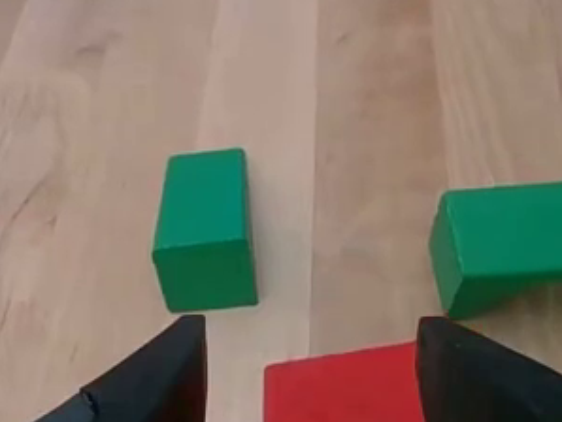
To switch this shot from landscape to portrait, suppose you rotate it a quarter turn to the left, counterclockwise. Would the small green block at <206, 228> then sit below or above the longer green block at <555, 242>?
below

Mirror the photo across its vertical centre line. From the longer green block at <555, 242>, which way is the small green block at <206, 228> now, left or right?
right

